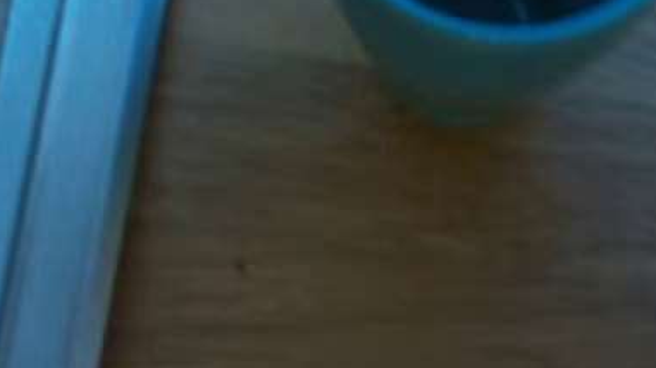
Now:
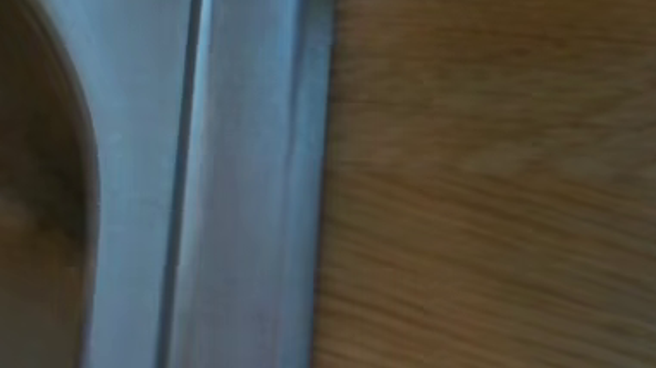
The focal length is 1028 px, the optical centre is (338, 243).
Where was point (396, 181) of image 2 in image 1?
out of view
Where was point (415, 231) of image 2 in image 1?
out of view
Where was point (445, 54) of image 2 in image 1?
out of view
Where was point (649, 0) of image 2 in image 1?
out of view
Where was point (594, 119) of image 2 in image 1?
out of view
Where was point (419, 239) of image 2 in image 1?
out of view
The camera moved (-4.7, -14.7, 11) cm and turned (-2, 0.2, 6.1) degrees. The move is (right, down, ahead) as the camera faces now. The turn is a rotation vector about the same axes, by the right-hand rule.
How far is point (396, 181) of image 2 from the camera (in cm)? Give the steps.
Match in image 1: out of view, so can't triangulate
Depth by eye ~ 20.4 cm
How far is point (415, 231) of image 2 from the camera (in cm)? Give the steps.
Match in image 1: out of view, so can't triangulate
Depth by eye ~ 20.3 cm
